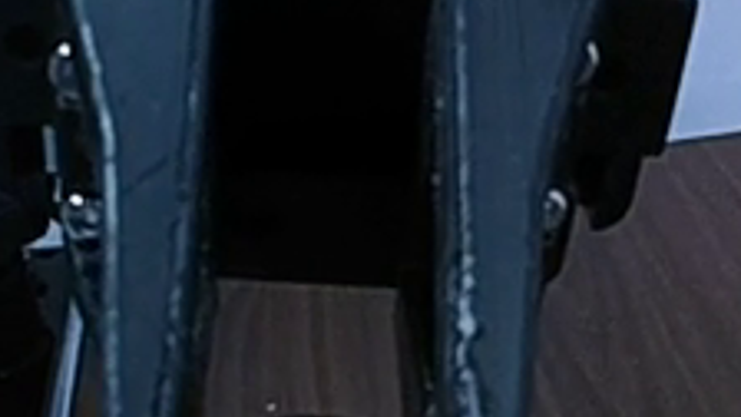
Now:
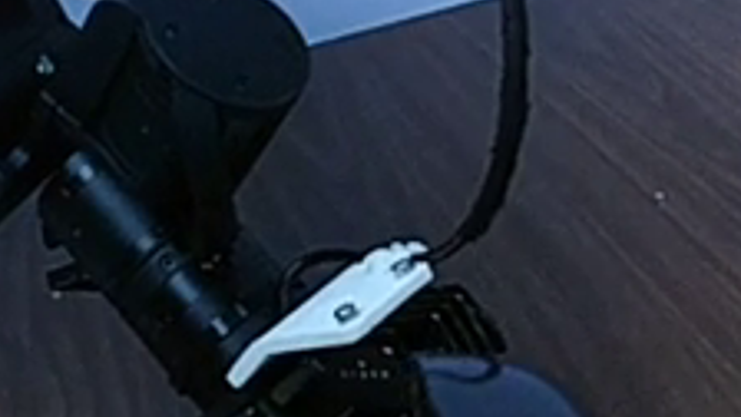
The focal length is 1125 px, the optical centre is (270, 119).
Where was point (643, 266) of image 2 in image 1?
out of view
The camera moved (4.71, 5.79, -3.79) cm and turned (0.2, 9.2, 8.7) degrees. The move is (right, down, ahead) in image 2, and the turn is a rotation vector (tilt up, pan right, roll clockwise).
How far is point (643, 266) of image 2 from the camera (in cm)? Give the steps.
Same point in image 1: out of view, so can't triangulate
Depth ≈ 50.9 cm
